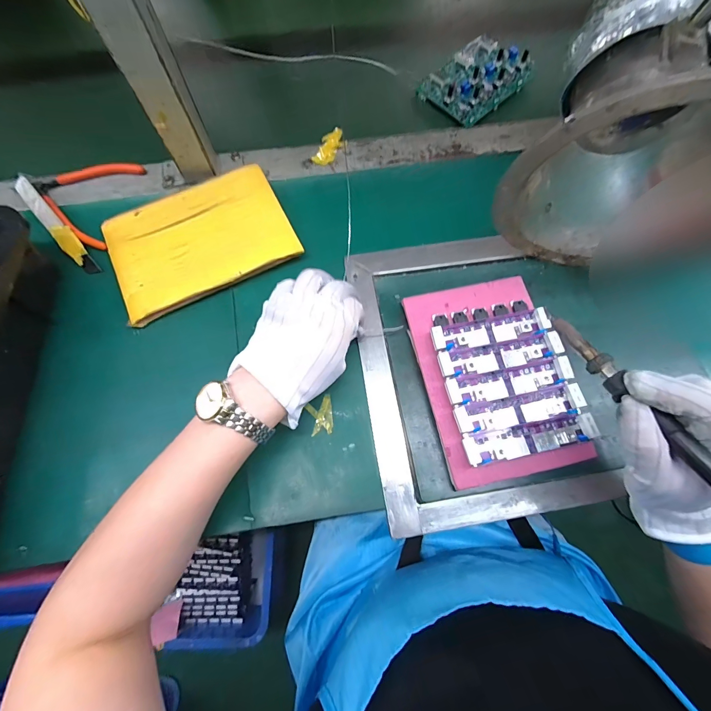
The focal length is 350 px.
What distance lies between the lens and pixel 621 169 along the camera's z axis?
0.353 metres

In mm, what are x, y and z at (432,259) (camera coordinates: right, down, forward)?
(90, -112, 403)

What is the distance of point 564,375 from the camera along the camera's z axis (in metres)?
0.337

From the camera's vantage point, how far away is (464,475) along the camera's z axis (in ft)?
1.052

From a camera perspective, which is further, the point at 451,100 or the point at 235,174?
the point at 451,100

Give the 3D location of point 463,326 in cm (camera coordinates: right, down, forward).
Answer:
(11.1, -2.9, 35.9)

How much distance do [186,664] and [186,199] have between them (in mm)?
1075

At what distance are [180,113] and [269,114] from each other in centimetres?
28.0

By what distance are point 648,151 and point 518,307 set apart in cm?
20.4

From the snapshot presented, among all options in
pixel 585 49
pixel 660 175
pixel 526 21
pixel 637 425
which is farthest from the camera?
pixel 526 21

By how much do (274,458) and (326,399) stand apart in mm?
75

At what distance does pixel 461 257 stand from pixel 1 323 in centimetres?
45.1

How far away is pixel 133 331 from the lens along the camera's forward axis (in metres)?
0.368

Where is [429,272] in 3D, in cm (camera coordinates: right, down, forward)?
(8.6, -9.7, 40.2)

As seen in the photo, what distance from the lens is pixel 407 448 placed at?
33.7 centimetres

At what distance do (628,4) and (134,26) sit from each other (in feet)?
1.348

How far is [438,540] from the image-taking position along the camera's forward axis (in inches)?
16.60

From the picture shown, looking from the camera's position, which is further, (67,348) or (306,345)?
(67,348)

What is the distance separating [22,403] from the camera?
13.11 inches

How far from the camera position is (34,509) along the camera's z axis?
320mm

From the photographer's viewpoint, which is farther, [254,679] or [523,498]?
[254,679]

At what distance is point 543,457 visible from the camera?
1.062 ft

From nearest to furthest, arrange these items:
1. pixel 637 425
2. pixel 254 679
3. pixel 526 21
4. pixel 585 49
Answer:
pixel 637 425, pixel 585 49, pixel 526 21, pixel 254 679
